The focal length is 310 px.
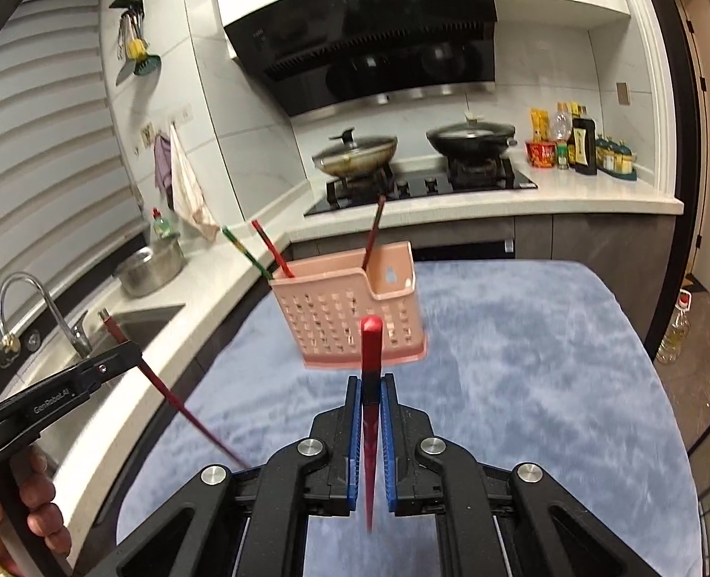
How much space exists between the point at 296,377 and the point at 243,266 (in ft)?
1.428

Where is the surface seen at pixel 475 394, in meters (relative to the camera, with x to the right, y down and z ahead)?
(0.139, 0.121, 0.325)

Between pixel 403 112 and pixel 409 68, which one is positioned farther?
pixel 403 112

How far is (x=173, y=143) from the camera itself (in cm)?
83.2

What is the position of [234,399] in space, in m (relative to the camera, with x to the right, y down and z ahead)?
(-0.185, 0.165, 0.428)

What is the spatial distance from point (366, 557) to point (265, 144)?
126.2 centimetres

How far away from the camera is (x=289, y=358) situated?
48.5 centimetres

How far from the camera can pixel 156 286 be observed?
32.77 inches

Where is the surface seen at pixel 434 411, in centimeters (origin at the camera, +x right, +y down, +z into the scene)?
(8.8, 13.8, 32.4)

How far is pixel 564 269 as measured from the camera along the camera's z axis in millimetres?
495

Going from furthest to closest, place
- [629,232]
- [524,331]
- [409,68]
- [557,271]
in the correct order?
[409,68] > [629,232] > [557,271] > [524,331]

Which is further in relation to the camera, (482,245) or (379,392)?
(482,245)

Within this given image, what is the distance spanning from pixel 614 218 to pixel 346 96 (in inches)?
42.92

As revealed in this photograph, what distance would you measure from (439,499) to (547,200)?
0.875 meters

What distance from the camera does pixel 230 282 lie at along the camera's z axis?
2.310 feet

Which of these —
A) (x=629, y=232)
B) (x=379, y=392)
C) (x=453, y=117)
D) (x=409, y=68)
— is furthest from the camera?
(x=453, y=117)

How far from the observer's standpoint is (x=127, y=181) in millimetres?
946

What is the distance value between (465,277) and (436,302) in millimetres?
96

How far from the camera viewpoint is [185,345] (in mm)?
528

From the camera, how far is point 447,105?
1.121 metres

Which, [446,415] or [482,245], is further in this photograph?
[482,245]

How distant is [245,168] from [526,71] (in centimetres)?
120.2

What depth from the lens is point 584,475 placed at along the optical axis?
0.194m
